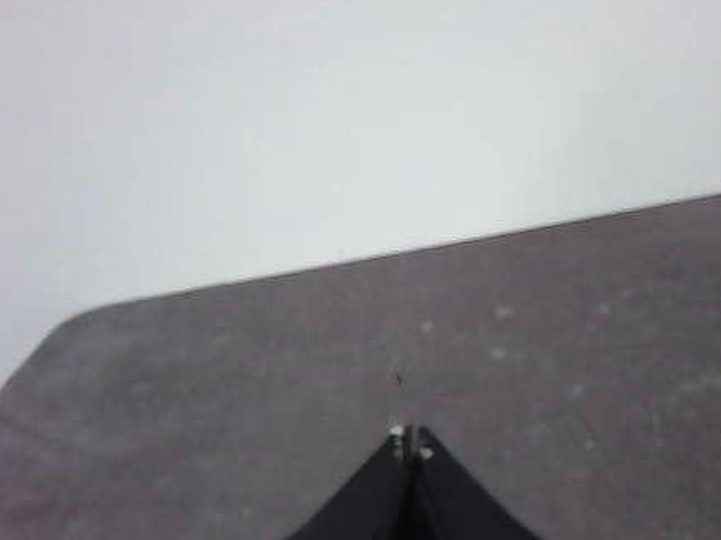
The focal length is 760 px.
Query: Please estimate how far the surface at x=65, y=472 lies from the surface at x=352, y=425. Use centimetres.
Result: about 20.1 centimetres
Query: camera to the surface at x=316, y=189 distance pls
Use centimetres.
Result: about 79.8 centimetres
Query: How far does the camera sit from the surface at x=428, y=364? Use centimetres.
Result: about 58.0 centimetres
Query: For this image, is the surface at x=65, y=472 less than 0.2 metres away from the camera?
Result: nope
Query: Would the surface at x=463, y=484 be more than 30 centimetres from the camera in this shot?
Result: nope
